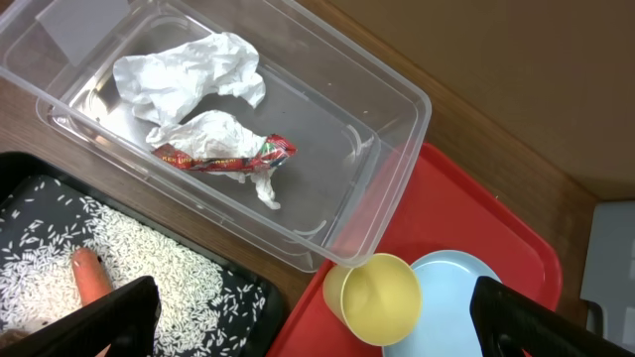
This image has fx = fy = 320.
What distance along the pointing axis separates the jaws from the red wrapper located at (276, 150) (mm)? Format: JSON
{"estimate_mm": 213}
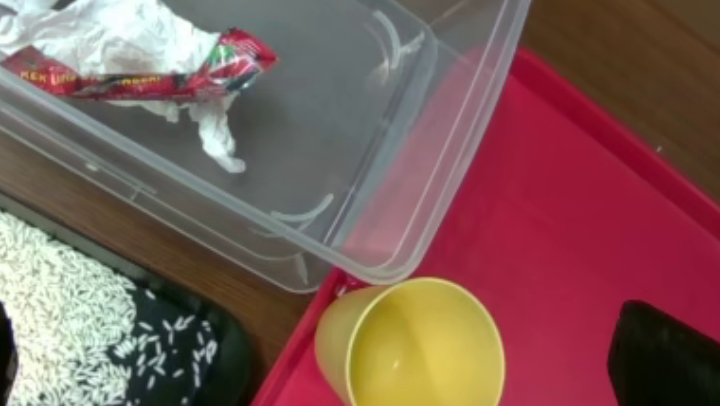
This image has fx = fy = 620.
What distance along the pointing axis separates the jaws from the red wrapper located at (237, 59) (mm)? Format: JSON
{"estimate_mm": 212}
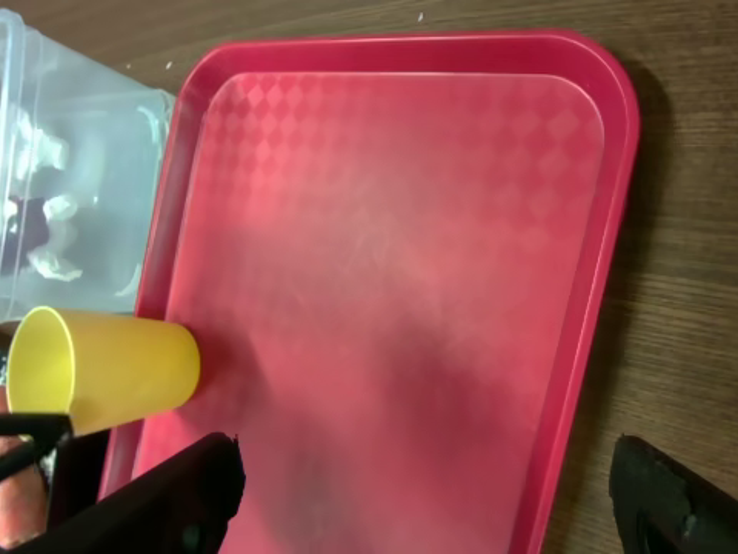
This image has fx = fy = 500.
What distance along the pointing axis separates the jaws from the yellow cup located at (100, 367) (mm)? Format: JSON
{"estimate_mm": 146}
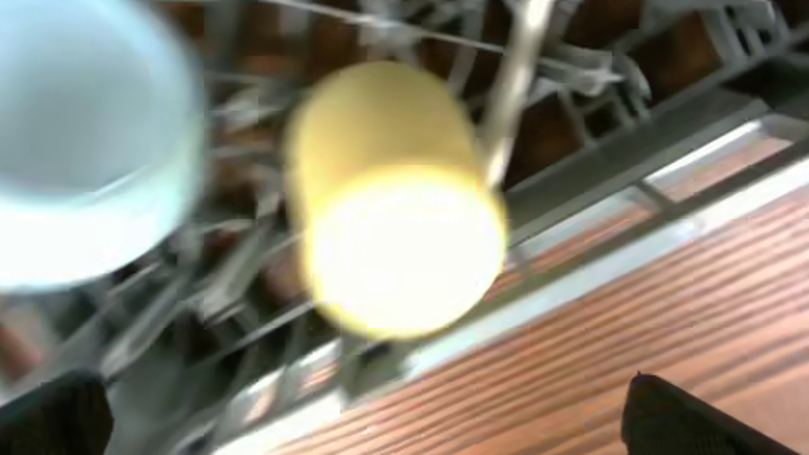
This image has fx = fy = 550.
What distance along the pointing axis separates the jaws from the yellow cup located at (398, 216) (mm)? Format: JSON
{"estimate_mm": 69}
